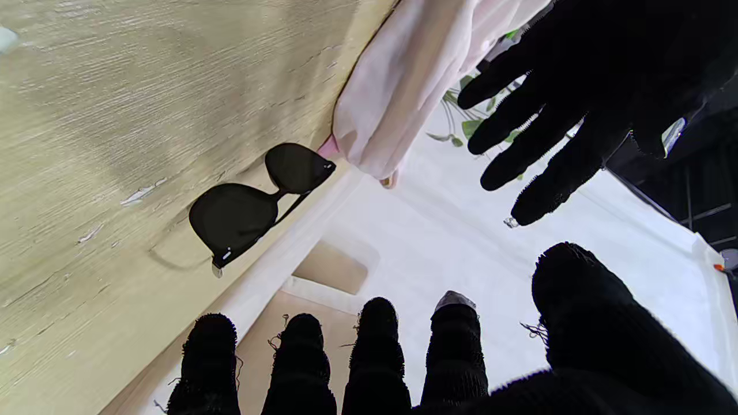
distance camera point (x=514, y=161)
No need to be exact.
approx. 8 in
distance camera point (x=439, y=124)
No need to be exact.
approx. 40 in
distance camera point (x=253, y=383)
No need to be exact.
approx. 19 in
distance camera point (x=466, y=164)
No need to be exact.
approx. 36 in
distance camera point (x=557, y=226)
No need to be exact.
approx. 34 in
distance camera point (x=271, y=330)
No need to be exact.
approx. 20 in
